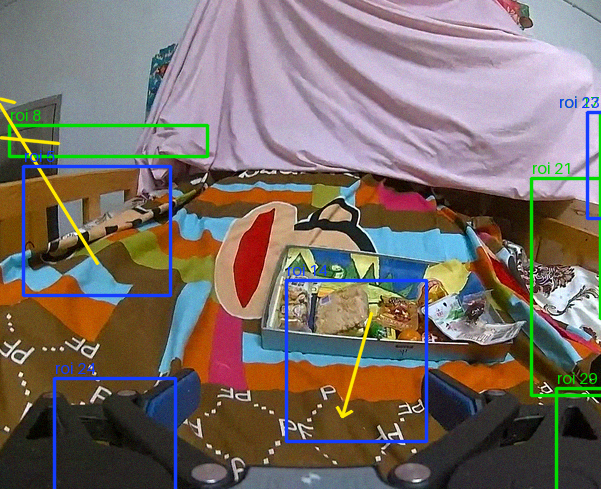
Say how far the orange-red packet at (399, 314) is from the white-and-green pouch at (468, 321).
10.5cm.
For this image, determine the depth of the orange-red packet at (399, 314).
49.2cm.
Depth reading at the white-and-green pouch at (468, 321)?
45.1cm.
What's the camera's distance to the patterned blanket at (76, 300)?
32.6cm.
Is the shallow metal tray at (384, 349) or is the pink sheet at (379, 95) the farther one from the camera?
The pink sheet.
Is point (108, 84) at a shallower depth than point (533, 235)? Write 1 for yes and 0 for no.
0
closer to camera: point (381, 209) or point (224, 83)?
Point (381, 209).
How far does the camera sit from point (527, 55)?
68.6cm.
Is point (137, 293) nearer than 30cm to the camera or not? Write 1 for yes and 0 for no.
0
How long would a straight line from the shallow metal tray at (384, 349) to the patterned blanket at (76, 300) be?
37.6cm.
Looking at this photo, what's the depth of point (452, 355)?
41.2cm.
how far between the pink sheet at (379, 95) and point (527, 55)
44.6cm.
